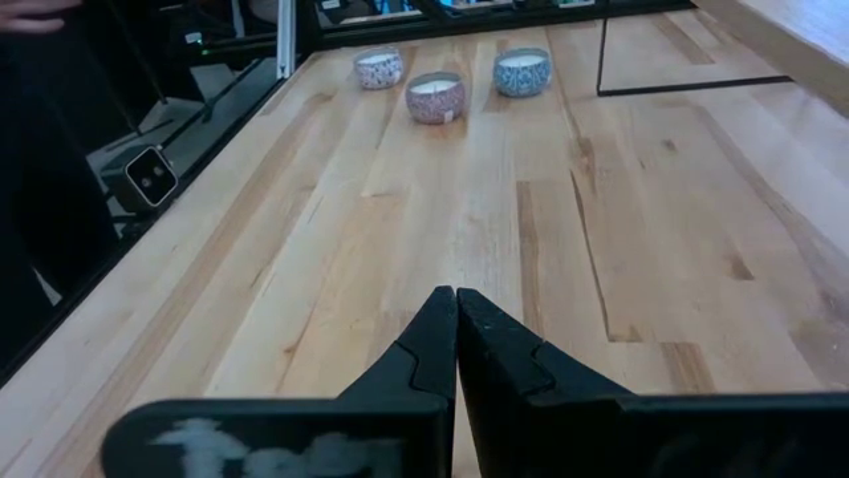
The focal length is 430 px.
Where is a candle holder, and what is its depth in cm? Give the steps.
Position in the image: (378, 64)
Edges: (356, 71), (402, 65)
Size in pixels = sqrt((402 - 356)^2 + (71 - 65)^2) = 46 px
True size: about 5.8 cm
Distance from the camera = focal length * true size / size in pixels = 430 * 5.8 / 46 = 54.2 cm
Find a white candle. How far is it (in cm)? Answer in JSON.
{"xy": [438, 85], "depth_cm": 44.6}
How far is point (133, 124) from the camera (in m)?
2.904
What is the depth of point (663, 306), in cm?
24.2
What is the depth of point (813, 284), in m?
0.237
